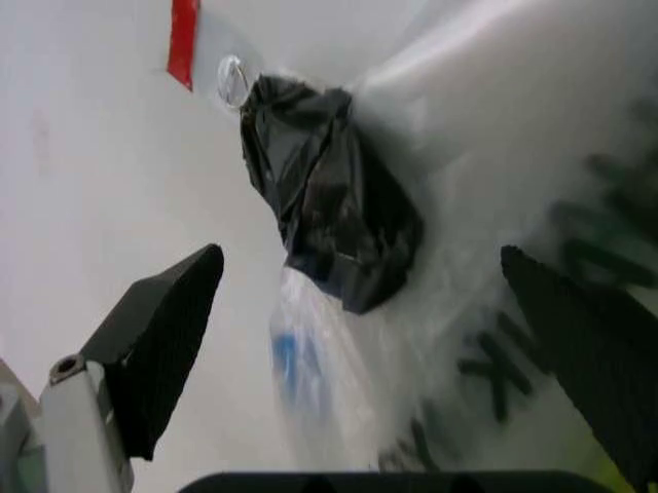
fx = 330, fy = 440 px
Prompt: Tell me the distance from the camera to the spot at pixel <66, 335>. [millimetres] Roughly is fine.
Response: 518 millimeters

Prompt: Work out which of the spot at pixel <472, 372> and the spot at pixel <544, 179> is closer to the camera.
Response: the spot at pixel <544, 179>

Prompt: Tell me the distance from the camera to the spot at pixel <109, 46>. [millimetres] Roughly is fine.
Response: 265 millimeters

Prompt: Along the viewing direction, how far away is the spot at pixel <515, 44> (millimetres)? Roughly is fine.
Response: 117 millimeters

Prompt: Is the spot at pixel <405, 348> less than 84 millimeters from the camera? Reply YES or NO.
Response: NO

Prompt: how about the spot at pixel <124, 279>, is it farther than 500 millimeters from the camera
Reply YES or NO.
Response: NO

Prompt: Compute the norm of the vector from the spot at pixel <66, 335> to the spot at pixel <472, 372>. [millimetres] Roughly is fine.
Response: 598 millimeters

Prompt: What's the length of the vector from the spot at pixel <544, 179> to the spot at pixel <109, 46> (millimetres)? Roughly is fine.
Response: 308 millimeters

